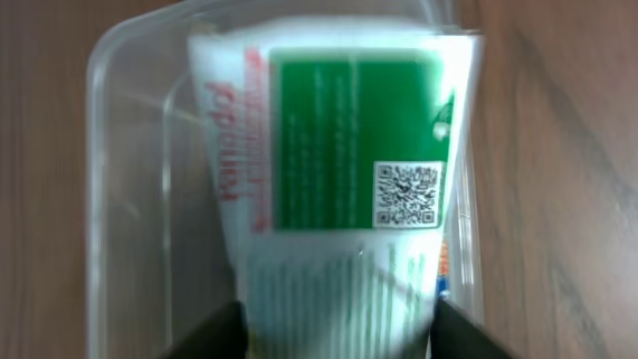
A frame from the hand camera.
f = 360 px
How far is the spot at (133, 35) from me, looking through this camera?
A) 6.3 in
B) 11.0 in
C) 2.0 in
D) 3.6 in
B
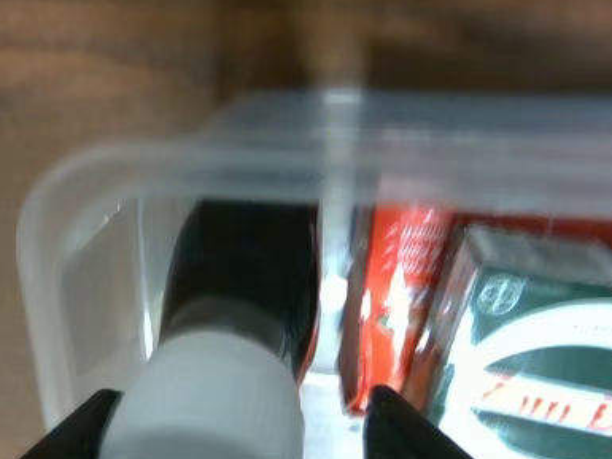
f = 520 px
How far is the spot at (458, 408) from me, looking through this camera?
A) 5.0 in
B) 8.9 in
A
